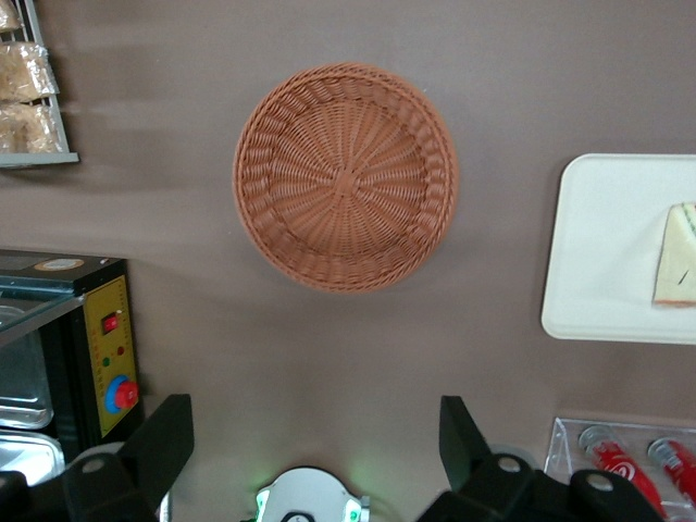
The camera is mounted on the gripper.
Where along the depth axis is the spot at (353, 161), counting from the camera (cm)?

57.5 cm

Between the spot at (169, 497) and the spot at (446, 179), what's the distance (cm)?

76.6 cm

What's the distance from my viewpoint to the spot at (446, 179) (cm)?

53.1 cm

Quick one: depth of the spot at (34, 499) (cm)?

9.9 cm

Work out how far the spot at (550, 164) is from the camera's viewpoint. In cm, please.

56.7 cm

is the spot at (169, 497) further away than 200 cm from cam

nope

